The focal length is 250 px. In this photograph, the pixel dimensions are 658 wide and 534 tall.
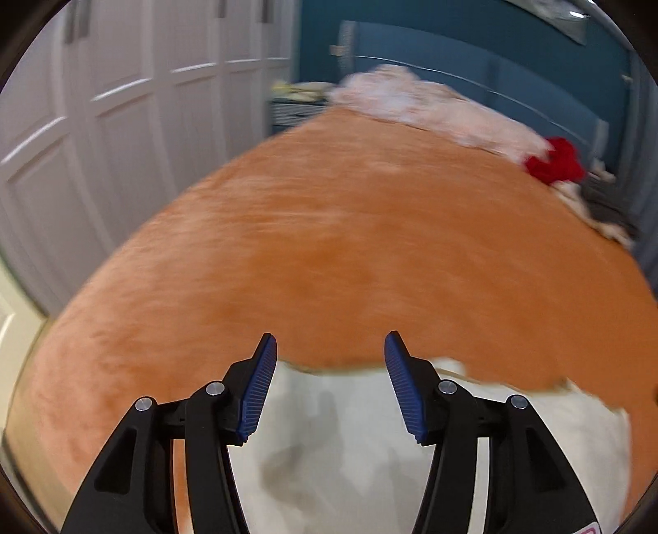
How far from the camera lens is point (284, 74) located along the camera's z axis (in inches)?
55.14

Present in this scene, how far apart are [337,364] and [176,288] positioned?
0.212 meters

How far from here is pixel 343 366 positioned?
0.236 metres

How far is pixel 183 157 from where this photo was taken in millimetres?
954

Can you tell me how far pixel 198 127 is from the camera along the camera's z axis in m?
0.965

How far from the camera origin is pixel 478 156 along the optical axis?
81.1 centimetres

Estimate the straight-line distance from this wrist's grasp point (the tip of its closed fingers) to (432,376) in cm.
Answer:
6.1

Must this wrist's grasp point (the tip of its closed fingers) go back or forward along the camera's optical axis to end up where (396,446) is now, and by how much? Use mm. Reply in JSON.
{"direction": "forward", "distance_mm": 34}

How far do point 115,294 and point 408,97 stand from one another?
1.307m

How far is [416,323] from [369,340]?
62mm

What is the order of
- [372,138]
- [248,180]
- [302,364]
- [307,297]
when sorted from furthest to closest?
[372,138]
[248,180]
[307,297]
[302,364]

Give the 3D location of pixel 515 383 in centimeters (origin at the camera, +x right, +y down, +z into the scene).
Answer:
(21.9, 12.7, 22.2)

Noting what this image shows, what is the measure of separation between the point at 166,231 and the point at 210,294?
17.3cm

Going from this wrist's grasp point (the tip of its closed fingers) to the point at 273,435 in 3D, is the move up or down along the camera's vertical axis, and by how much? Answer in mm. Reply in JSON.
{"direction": "down", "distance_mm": 92}

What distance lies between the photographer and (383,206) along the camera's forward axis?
444 mm

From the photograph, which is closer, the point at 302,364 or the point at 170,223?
the point at 302,364

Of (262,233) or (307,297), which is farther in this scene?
(262,233)

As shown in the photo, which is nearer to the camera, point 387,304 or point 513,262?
point 387,304

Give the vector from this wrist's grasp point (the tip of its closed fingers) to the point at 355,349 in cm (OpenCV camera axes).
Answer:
(2.6, 4.0, 12.0)

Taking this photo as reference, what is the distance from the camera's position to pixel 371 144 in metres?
0.701

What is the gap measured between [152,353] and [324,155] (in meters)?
0.576

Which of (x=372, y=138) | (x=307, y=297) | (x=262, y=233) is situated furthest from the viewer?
(x=372, y=138)

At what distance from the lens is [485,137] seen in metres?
0.884

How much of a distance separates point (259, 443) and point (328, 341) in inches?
4.86

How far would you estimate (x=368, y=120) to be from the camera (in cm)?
96.2

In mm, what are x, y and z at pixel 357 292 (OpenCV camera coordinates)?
(32, 20, 303)

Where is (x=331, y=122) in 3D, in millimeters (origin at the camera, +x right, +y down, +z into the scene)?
(4, -600, 869)
